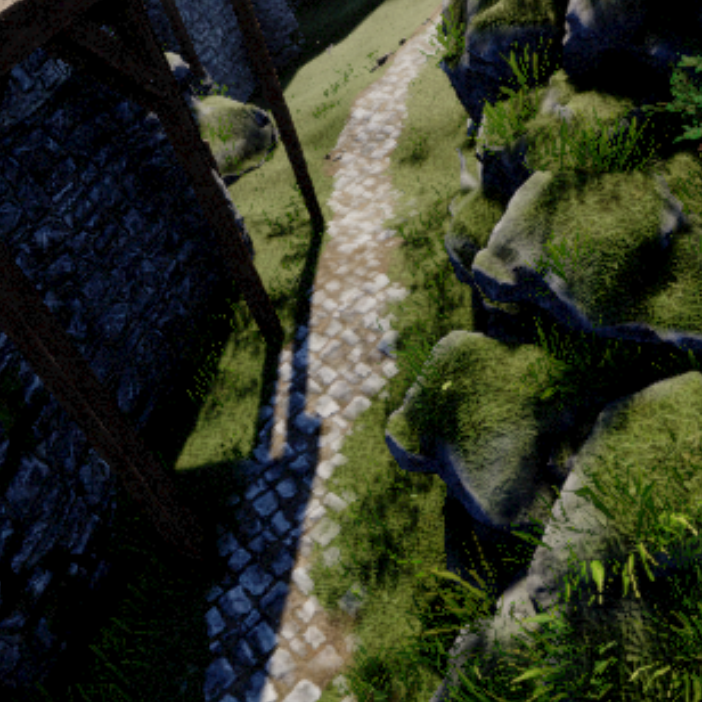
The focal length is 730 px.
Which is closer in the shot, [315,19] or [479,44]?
[479,44]

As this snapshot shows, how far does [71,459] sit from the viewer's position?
9.33m

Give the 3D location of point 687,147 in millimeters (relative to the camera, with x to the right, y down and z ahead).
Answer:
(3673, -2215, 7647)

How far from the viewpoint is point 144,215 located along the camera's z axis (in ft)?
38.6

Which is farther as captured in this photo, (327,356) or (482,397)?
(327,356)

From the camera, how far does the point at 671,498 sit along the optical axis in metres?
5.02

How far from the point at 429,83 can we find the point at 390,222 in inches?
232

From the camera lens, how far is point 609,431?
598 cm

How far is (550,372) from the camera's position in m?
6.82

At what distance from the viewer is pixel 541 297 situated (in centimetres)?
705

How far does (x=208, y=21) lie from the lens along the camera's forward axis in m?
25.3

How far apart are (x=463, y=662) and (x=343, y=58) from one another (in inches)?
940

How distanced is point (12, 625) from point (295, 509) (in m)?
3.24

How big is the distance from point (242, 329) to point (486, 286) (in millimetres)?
5688

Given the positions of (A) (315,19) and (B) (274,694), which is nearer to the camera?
(B) (274,694)

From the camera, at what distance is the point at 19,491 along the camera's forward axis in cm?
851

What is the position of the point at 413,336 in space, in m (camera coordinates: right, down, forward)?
(0.96, -0.21, 10.58)

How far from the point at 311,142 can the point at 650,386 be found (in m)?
14.1

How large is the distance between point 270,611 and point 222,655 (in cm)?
65

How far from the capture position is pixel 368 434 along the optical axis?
973 cm

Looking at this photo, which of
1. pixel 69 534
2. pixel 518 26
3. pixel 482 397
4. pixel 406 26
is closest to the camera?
pixel 482 397

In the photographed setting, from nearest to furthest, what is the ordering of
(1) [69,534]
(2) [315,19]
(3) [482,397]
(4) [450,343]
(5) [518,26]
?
(3) [482,397], (4) [450,343], (1) [69,534], (5) [518,26], (2) [315,19]

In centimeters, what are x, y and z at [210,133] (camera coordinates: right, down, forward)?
(-333, -532, 1831)
